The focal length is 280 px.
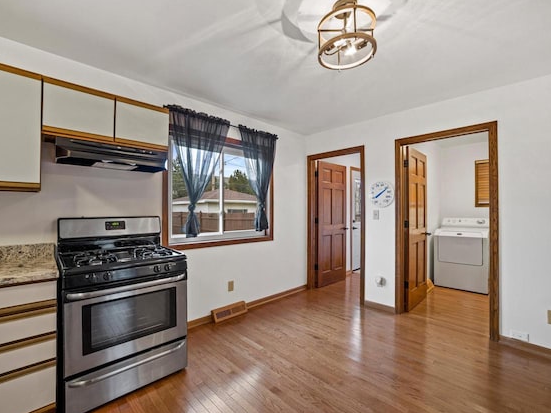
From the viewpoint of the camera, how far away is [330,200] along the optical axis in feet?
15.8

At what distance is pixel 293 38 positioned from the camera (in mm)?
1971

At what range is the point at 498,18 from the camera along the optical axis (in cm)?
180

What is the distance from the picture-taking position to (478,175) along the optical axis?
4.89 m

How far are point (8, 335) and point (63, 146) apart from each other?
3.94 feet

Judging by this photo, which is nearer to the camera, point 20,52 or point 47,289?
point 47,289

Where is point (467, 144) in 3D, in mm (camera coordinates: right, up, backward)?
(3315, 1077, -4997)

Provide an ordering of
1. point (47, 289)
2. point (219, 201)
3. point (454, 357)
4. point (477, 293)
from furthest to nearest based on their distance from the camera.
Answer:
point (477, 293) > point (219, 201) > point (454, 357) > point (47, 289)

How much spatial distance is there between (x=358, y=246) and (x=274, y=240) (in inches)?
97.8

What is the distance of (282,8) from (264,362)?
258 centimetres

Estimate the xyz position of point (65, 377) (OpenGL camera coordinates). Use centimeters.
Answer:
(-129, -105, -168)

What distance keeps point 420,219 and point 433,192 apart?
1360 mm

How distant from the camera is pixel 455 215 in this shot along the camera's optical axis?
16.8 feet

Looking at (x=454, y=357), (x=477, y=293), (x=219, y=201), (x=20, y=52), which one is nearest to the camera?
(x=20, y=52)

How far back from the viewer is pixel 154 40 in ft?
6.46

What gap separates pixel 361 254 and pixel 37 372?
3398 mm

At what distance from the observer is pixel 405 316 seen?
3.42 metres

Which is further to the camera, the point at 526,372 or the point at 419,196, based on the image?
the point at 419,196

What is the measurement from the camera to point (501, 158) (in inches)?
111

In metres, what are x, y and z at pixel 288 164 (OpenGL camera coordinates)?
(0.19, 0.64, -4.25)

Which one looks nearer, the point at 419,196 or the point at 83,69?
the point at 83,69

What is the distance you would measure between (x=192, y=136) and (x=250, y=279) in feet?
6.25

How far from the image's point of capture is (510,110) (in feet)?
9.06
